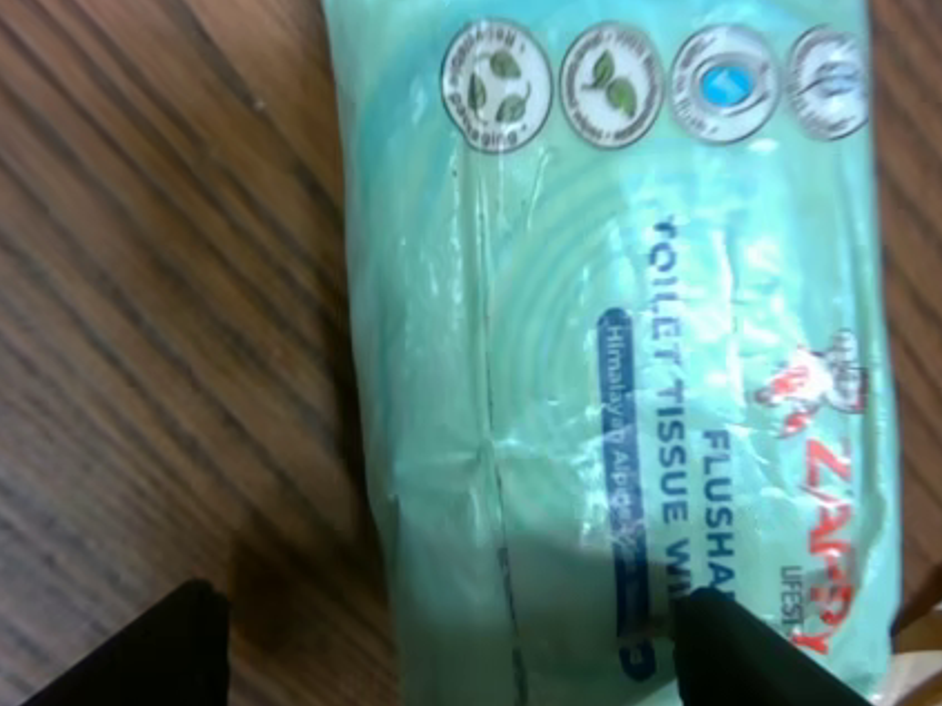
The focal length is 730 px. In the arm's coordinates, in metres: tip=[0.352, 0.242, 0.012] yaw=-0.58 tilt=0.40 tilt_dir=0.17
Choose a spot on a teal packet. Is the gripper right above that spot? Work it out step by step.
Teal packet: pixel (622, 330)
Going straight down, the gripper lands at: (468, 623)
Error right in the picture ≈ 0.018 m
Error up in the picture ≈ 0.039 m
Picture right, in the arm's axes = (cos(yaw), sin(yaw)) = (cos(-0.58), sin(-0.58)) = (0.836, -0.548)
Picture up, in the arm's axes = (-sin(yaw), cos(yaw)) = (0.548, 0.836)
Move = error right * picture right + error up * picture up = 0.018 * (0.836, -0.548) + 0.039 * (0.548, 0.836) = (0.036, 0.023) m
Target = tip + move = (0.352, 0.242) + (0.036, 0.023) = (0.388, 0.265) m
Distance to move = sqrt(0.036^2 + 0.023^2) = 0.043 m
Lined up (within 0.02 m)? 0.043 >= 0.02, so no
